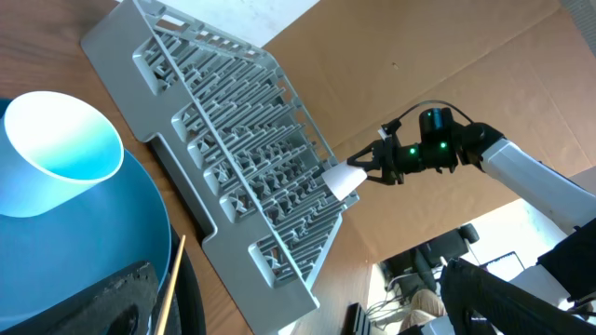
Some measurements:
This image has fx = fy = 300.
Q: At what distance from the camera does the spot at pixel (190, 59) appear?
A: Around 49.6 centimetres.
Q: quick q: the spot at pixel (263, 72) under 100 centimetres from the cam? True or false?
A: True
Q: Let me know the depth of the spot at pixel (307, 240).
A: Maybe 61.2 centimetres.
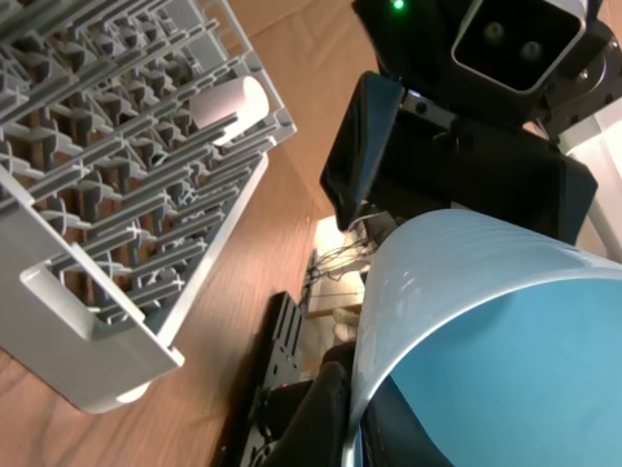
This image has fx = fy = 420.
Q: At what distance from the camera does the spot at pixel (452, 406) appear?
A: Around 12.1 centimetres.
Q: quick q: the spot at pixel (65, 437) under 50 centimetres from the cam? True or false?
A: True
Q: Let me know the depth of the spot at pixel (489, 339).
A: Maybe 12.6 centimetres.
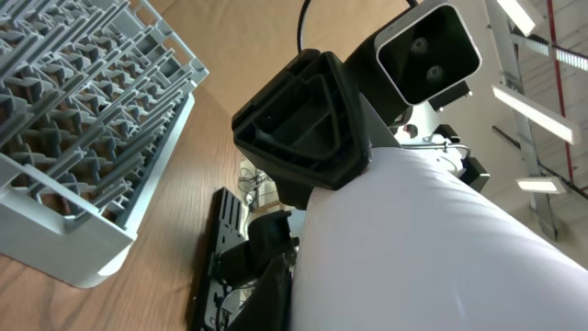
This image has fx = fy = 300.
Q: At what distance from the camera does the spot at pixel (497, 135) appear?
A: Around 374.8 centimetres.
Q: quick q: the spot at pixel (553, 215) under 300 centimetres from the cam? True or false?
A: False
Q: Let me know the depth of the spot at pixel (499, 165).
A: Maybe 398.9 centimetres.
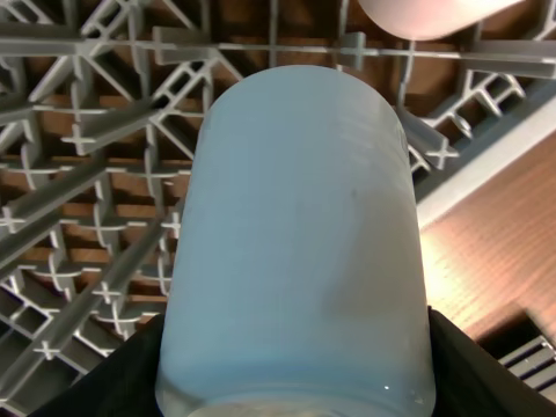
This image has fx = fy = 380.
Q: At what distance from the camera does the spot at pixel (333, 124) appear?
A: Around 9.1 centimetres.
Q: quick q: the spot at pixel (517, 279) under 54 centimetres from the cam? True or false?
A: True
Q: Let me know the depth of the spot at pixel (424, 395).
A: Maybe 7.1 centimetres.
